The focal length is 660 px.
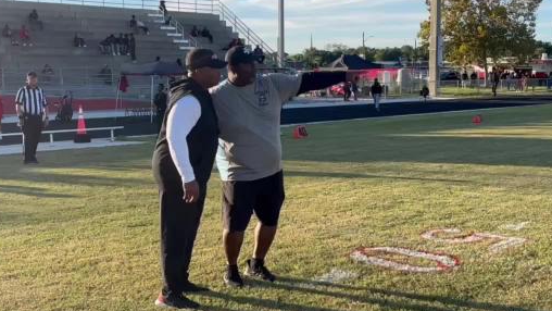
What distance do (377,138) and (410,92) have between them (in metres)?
30.9

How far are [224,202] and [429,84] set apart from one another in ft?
132

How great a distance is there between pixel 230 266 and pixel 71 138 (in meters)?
14.6

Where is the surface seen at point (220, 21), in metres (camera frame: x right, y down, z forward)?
(-3.96, -9.51, 47.44)

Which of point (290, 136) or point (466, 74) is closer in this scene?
point (290, 136)

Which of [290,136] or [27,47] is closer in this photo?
[290,136]

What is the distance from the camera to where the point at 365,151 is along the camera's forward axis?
13.3m

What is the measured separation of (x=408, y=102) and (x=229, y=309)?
1297 inches

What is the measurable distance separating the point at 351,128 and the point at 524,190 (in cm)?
1189

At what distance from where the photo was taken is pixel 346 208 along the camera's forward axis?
7.66 meters

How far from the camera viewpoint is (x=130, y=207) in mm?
8172

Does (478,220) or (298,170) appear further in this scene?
(298,170)

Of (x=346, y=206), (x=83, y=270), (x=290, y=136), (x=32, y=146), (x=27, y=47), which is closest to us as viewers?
(x=83, y=270)

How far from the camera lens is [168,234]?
15.1 ft

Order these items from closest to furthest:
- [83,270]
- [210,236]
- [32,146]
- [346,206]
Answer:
[83,270] < [210,236] < [346,206] < [32,146]

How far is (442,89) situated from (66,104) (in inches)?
1391

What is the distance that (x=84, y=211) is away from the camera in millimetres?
8009

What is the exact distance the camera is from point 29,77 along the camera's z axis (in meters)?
12.5

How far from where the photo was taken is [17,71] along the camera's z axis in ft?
105

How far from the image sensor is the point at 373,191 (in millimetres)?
8598

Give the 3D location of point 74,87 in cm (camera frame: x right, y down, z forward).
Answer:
(-961, -324, 3210)

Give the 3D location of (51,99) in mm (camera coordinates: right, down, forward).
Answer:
(-9683, -2414, 29086)

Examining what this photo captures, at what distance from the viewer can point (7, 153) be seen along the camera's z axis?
15.2 metres
